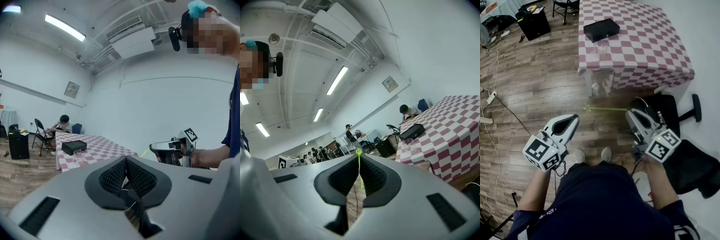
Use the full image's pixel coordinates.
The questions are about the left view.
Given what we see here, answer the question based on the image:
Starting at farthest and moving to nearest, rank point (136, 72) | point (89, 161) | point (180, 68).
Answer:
point (136, 72), point (180, 68), point (89, 161)

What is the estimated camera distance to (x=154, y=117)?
1034 millimetres

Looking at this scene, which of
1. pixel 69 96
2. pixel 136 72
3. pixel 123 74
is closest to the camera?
pixel 136 72

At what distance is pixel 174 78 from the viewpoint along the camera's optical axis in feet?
2.993

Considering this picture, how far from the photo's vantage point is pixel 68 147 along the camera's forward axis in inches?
21.78

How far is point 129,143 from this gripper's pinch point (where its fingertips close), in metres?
1.168

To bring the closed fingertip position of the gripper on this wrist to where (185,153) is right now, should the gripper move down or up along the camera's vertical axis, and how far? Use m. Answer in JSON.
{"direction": "down", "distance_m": 0.056}

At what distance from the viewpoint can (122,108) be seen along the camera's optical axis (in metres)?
1.473

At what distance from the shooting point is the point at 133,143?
1.159 m

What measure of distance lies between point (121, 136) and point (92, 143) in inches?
21.57

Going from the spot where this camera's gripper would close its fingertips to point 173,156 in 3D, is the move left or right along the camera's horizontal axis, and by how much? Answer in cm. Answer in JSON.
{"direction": "right", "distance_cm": 18.1}

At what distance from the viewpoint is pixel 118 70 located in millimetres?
1862

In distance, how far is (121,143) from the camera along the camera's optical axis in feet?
4.302

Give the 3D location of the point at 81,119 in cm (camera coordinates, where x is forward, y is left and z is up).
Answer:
(266.7, 154.6, 1.0)

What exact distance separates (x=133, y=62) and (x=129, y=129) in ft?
5.799

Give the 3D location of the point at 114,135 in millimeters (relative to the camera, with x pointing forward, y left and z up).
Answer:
(1448, 104, -326)

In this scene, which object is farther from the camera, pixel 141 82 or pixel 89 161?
pixel 141 82

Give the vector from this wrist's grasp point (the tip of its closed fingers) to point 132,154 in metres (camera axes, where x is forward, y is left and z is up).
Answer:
(0.850, -0.167, -0.458)

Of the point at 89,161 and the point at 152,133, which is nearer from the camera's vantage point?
the point at 89,161

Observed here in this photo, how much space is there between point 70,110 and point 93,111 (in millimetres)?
1096

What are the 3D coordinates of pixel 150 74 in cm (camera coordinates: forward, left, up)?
(121.8, -60.1, 92.6)

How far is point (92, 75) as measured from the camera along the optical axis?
2753 mm

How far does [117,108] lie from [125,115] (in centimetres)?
28.6

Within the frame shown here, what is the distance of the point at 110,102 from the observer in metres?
1.754

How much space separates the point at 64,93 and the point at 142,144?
9.660 ft

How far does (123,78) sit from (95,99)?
1164 millimetres

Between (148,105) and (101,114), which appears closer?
(148,105)
